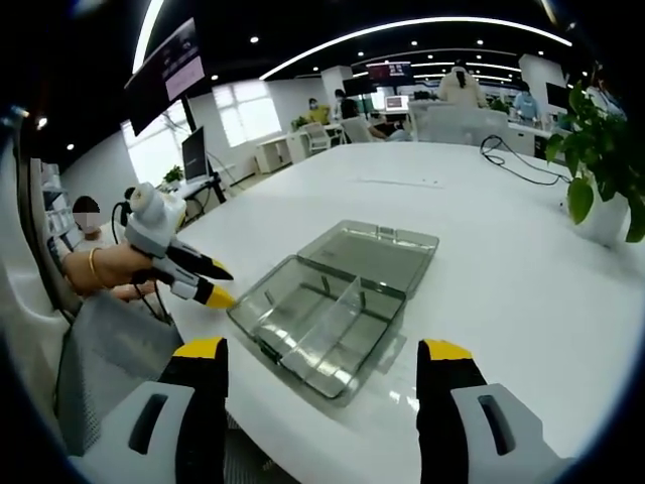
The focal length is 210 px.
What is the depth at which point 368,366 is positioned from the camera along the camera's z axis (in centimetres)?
13.8

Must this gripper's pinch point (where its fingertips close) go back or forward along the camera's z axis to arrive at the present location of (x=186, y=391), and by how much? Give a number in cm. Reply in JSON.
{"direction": "back", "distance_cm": 5.1}

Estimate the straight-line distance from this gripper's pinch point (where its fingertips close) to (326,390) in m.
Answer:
0.083

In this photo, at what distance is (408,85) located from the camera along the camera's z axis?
1.968 m

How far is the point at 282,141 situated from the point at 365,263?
477.3 cm

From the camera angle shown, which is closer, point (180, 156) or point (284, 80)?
point (180, 156)

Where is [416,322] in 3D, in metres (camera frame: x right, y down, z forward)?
(0.101, 0.081, 0.204)

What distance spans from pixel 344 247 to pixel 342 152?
0.873m

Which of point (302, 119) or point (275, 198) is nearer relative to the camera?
point (275, 198)

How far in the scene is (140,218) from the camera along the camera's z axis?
173mm

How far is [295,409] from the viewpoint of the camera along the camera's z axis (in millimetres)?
155

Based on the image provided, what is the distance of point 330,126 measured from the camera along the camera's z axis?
10.567 feet

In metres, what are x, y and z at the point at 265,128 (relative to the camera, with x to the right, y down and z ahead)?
(-1.467, -2.999, 4.685)

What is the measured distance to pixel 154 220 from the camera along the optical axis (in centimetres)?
18.6

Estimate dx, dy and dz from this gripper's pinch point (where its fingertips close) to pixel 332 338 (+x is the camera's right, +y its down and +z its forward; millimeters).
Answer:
(5, 33, 82)

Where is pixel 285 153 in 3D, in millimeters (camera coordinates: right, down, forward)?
(-866, -2139, 4533)

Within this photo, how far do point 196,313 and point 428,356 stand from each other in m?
0.337

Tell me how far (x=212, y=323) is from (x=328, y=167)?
0.714 metres

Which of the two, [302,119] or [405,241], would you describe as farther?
[302,119]

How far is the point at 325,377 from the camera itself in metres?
0.178

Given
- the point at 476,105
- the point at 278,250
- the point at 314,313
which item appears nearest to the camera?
the point at 314,313

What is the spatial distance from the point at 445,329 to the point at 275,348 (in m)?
0.188

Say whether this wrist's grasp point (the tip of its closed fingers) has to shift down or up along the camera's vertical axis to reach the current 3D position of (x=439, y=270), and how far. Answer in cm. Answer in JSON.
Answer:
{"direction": "up", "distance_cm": 3.0}

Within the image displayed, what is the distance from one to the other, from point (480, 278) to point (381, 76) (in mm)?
2850

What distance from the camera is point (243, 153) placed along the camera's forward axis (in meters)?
4.506

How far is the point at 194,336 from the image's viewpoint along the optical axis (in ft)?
0.837

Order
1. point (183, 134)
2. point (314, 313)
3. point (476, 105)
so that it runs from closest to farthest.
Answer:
point (314, 313)
point (476, 105)
point (183, 134)
